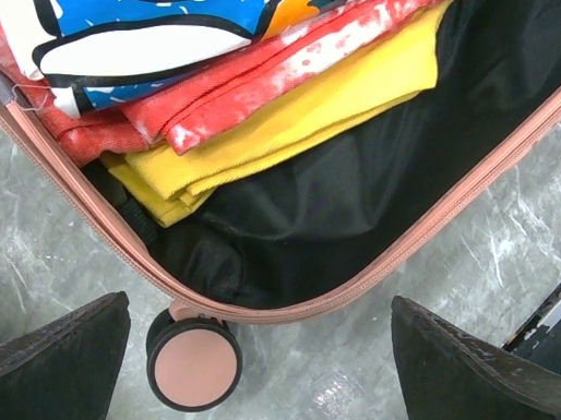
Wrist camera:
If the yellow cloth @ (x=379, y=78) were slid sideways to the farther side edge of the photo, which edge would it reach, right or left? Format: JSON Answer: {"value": "left"}
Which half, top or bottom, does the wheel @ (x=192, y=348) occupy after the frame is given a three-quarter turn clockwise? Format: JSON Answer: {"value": "bottom"}
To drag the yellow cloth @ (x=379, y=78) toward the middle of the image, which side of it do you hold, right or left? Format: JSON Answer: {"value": "left"}
